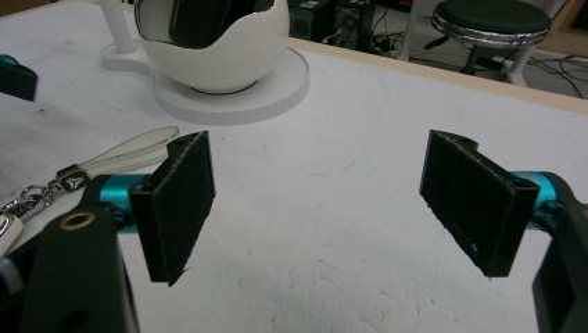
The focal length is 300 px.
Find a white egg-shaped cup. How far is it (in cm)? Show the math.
Position in the image: (221, 68)
Opposite edges: (161, 71), (287, 37)
Size in the image = sqrt((287 - 161)**2 + (71 - 37)**2) = 131 px
Real size ~ 11.5 cm
Depth = focal length * real size / size in the image = 300 * 11.5 / 131 = 26.3 cm
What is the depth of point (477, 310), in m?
0.16
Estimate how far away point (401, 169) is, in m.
0.24
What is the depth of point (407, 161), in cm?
24.3
